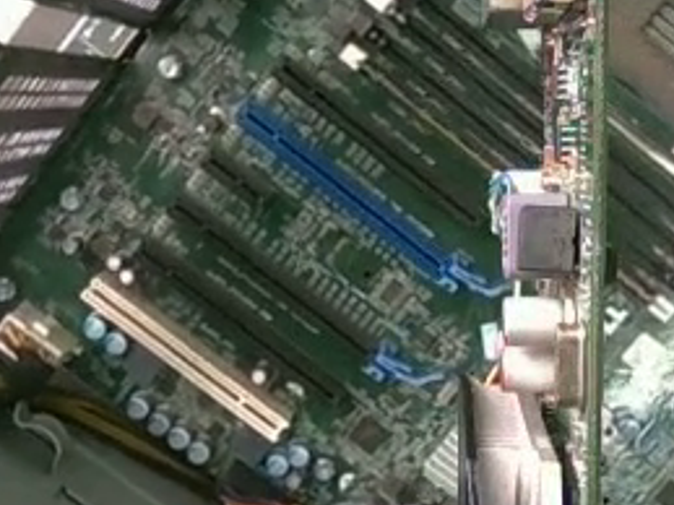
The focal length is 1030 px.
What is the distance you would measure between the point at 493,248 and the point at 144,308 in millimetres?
125

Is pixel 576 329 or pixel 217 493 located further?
pixel 217 493

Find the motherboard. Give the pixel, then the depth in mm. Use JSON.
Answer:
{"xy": [277, 55], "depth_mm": 364}

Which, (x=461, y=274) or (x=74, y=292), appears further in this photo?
(x=74, y=292)

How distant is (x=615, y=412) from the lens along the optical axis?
0.374 meters

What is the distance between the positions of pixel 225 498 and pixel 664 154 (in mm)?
196

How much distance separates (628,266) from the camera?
363mm

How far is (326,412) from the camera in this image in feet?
1.250

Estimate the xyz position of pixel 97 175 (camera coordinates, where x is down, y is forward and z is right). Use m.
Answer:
(-0.027, 0.375, -0.084)

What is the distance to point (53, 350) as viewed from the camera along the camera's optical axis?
36.3cm

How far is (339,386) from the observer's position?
0.373m

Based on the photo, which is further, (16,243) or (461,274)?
(16,243)

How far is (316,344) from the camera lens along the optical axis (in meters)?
0.378

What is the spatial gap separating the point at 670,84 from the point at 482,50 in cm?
6.8

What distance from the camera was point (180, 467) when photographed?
380mm

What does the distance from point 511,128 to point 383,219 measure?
0.182 ft

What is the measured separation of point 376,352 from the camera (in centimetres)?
36.6

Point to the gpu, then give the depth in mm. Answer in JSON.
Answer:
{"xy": [568, 264], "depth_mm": 132}

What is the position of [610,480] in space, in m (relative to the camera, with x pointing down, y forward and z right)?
(0.086, 0.378, 0.103)
